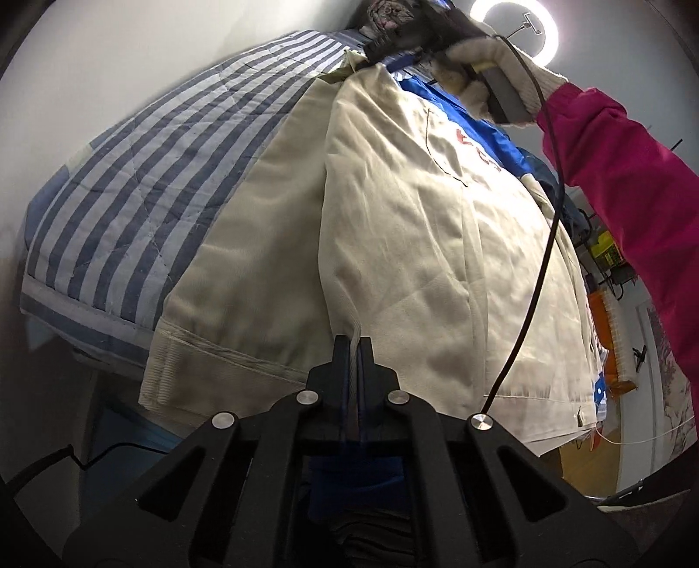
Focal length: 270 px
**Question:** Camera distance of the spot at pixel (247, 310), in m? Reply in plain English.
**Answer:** The spot at pixel (247, 310) has a depth from the camera of 0.124 m.

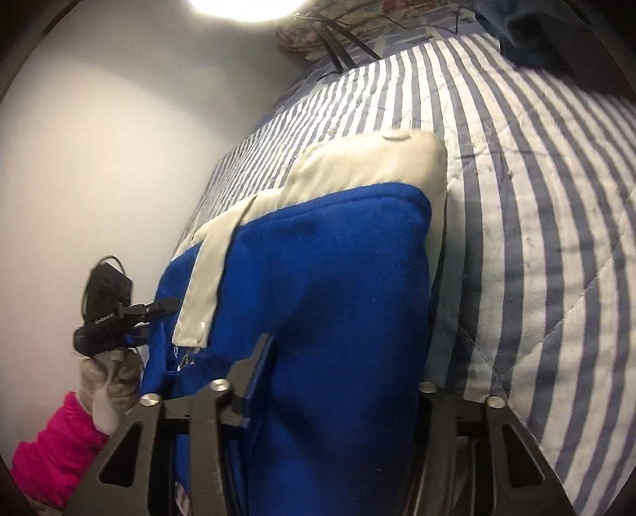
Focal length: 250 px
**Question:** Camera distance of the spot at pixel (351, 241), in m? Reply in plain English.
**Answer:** The spot at pixel (351, 241) has a depth from the camera of 0.091 m.

